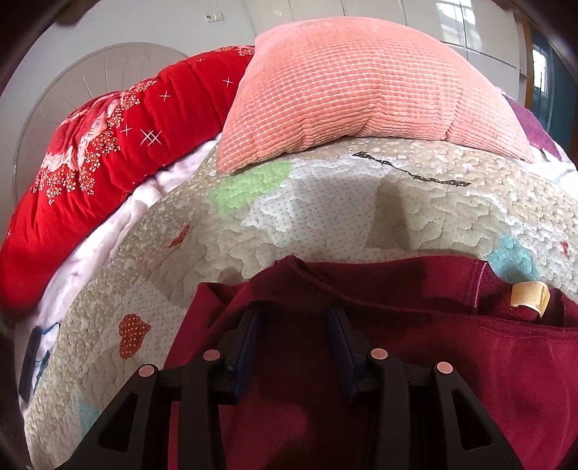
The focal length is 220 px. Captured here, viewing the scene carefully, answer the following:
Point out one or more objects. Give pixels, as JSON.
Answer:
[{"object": "tan label", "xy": [529, 297]}]

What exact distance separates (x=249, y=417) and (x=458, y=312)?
120 mm

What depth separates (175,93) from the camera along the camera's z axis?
26.9cm

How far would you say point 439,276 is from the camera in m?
0.105

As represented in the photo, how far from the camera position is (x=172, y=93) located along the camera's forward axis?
0.266 metres

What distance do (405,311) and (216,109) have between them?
0.415 metres

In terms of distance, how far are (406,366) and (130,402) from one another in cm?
9.8

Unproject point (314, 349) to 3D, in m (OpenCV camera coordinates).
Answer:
(0.012, 0.046, 0.104)

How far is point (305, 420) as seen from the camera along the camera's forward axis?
8.1 centimetres

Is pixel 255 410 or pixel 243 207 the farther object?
pixel 243 207

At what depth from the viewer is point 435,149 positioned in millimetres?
190

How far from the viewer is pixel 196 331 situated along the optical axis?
0.392 feet

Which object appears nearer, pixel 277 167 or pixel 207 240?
pixel 207 240

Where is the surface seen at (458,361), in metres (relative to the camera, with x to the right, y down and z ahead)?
(0.081, 0.051, 0.076)

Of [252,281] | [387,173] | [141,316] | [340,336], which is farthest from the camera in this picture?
[387,173]

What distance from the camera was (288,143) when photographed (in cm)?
20.7

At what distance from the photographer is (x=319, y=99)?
16.9cm

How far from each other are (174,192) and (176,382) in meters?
0.261
